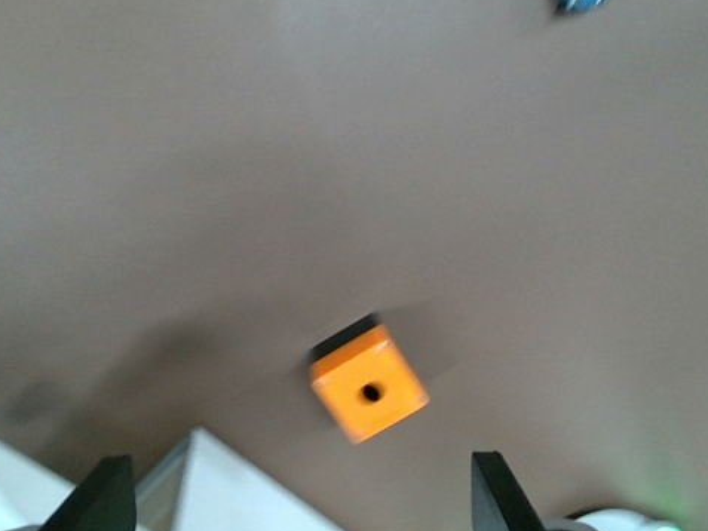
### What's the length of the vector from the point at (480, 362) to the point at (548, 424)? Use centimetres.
11.4

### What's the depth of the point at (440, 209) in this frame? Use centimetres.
52.8

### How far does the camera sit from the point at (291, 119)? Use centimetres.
48.6

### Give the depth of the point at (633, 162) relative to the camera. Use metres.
0.534

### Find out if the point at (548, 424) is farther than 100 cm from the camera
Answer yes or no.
No

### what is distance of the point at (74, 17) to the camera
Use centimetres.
44.1

